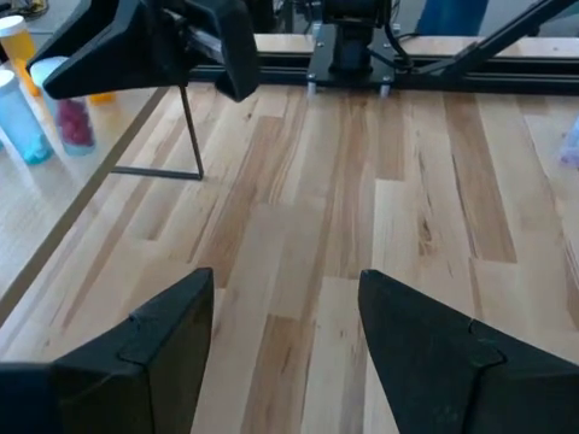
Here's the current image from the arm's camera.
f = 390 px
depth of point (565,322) 33.9 centimeters
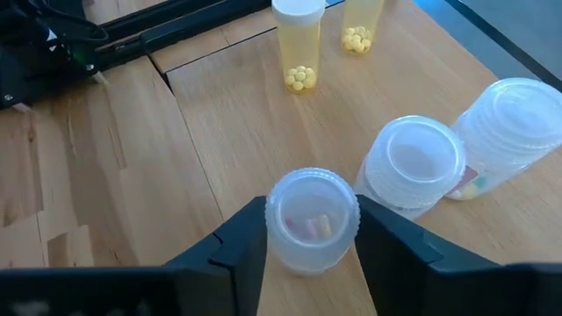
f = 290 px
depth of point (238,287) 6.3 centimeters
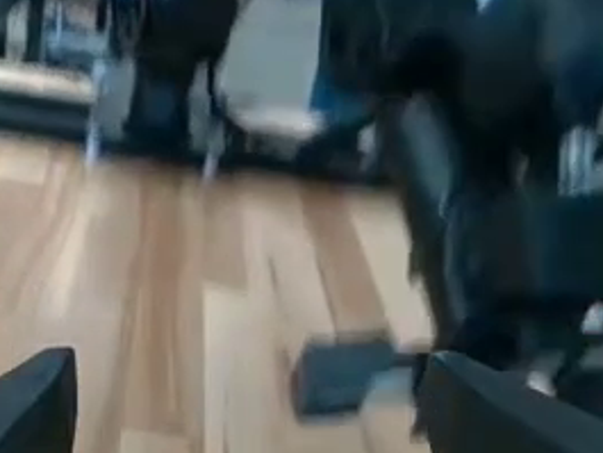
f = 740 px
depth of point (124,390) 39.7 centimeters
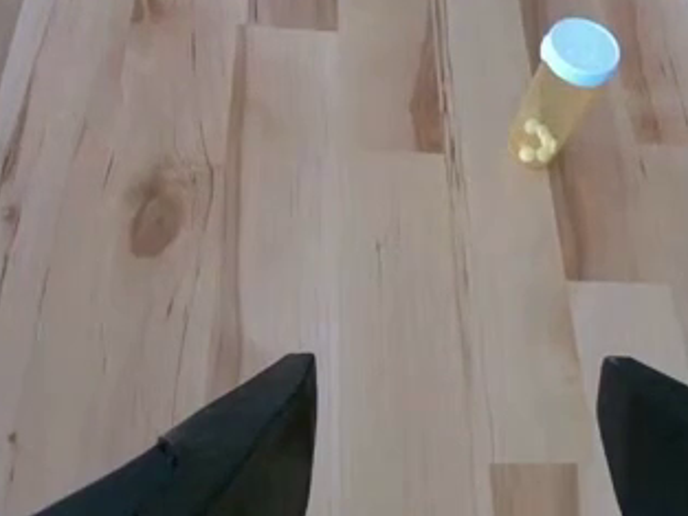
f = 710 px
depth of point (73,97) 29.0 centimeters
